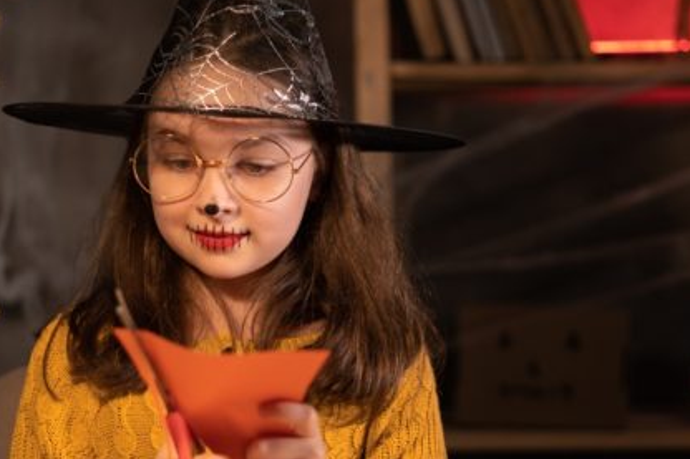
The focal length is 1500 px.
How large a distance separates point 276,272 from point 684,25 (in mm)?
1438

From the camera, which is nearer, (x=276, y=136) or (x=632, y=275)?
(x=276, y=136)

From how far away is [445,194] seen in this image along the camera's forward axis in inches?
120

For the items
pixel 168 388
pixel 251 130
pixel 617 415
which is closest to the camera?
pixel 168 388

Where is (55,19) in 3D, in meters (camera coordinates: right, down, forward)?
(-0.56, -0.41, 2.96)

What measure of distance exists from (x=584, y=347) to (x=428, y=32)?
0.65m

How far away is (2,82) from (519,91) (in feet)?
3.33

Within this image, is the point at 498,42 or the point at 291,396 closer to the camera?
the point at 291,396

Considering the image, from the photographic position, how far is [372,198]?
5.70 ft

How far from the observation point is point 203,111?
4.85 feet

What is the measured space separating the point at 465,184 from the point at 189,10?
1.52 meters

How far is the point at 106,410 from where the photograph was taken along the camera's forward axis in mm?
1639

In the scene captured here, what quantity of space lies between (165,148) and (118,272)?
0.76ft

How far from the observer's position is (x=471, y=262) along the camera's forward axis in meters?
3.04

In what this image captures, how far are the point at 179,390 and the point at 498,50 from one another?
5.69 ft

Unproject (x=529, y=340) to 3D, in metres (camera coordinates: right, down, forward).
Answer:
(0.34, 0.21, 2.77)

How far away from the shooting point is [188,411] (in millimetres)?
1126

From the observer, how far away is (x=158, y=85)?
5.11 ft

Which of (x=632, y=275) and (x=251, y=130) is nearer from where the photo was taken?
(x=251, y=130)

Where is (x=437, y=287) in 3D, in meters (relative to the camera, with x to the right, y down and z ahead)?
(0.19, 0.12, 3.05)

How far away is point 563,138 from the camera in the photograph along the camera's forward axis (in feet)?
9.92

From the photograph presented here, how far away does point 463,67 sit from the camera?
2709 mm

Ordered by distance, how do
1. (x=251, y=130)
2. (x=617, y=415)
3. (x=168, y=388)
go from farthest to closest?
(x=617, y=415)
(x=251, y=130)
(x=168, y=388)
